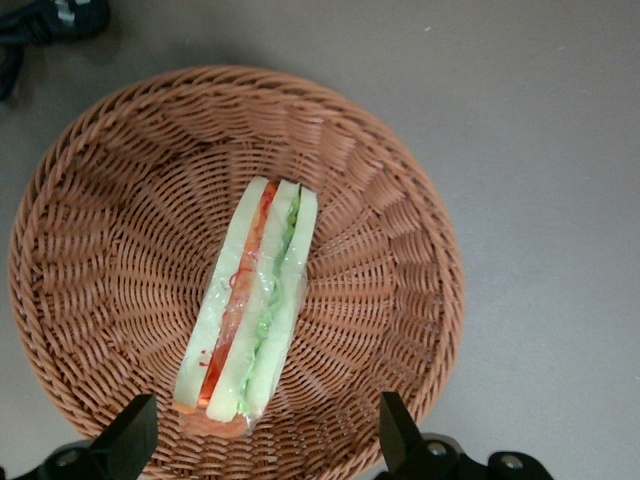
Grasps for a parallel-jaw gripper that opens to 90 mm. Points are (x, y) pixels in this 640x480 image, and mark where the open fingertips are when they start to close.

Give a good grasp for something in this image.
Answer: [[171, 368], [300, 377]]

